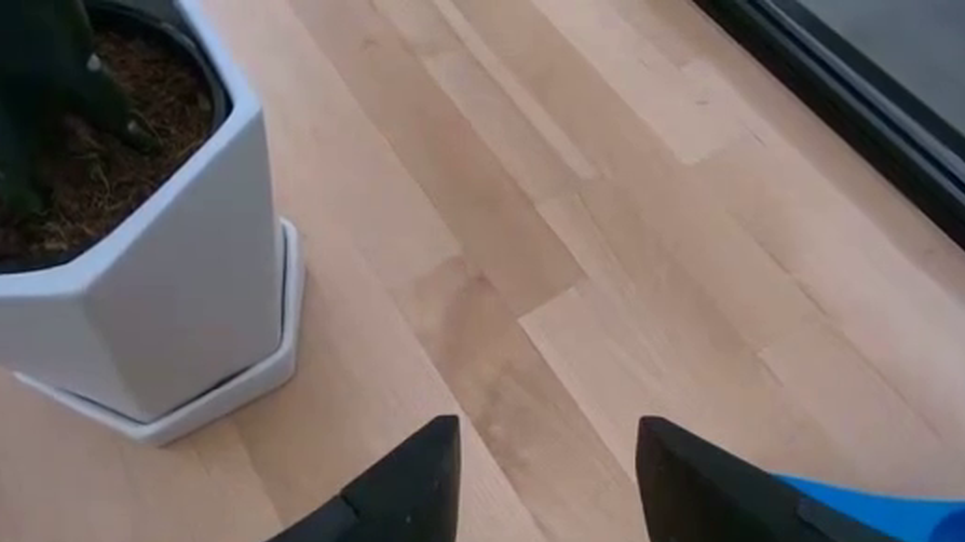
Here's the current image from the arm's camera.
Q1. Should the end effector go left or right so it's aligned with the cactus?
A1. Left

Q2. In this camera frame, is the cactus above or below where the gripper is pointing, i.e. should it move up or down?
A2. Up

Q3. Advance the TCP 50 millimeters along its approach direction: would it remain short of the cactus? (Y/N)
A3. Y

